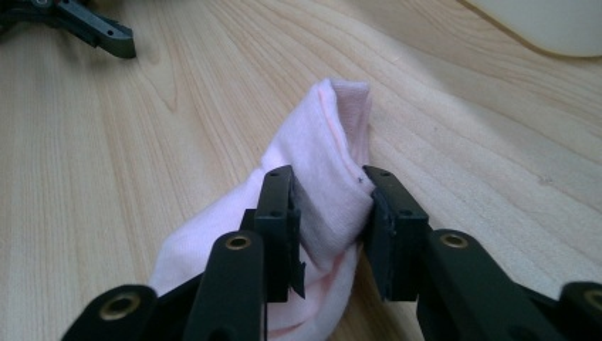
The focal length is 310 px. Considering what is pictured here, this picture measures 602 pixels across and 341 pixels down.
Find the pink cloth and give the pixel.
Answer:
(334, 134)

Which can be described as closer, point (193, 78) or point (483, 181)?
point (483, 181)

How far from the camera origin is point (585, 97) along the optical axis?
11.6cm

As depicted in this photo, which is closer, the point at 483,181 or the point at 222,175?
the point at 483,181

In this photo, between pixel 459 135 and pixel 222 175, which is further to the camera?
pixel 222 175

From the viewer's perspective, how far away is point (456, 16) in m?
0.151

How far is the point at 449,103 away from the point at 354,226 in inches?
3.12

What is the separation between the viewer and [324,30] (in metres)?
0.171

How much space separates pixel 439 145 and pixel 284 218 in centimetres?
8.2

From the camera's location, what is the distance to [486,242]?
102mm

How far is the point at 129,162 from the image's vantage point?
16.2cm

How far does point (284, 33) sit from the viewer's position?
17.8 centimetres

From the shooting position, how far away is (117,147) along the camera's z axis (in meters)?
0.170

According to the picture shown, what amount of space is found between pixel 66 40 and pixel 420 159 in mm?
284

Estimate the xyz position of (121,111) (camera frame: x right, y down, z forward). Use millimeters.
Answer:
(-107, -35, 183)

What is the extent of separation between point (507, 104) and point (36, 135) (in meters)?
0.261

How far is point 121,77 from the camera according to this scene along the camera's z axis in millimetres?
200

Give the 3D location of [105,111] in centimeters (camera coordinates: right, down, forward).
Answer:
(-11.9, -3.6, 18.7)
